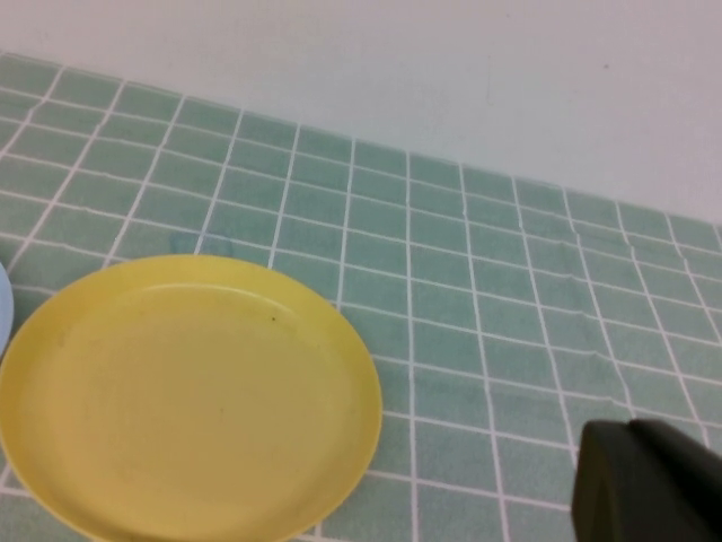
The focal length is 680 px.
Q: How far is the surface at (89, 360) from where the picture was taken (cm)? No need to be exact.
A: The surface at (89, 360) sits 36 centimeters from the camera.
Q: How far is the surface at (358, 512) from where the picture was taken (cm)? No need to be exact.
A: The surface at (358, 512) sits 34 centimeters from the camera.
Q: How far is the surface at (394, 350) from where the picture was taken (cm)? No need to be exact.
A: The surface at (394, 350) sits 43 centimeters from the camera.
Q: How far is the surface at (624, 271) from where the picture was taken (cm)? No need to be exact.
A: The surface at (624, 271) sits 56 centimeters from the camera.
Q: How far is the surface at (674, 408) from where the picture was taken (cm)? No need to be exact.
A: The surface at (674, 408) sits 45 centimeters from the camera.
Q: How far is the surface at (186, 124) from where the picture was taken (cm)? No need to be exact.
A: The surface at (186, 124) sits 55 centimeters from the camera.
